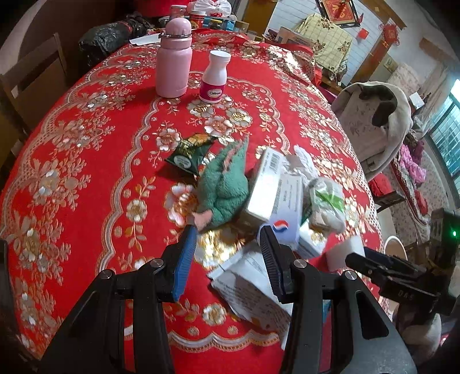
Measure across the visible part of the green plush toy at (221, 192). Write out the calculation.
Actual size ≈ 9.0 cm
Opposite edges: (221, 149), (222, 225)
Size in the image = √((222 − 221)² + (225 − 149)²) = 76 px
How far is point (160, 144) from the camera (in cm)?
25.4
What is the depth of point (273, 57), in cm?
56.4
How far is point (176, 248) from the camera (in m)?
0.09
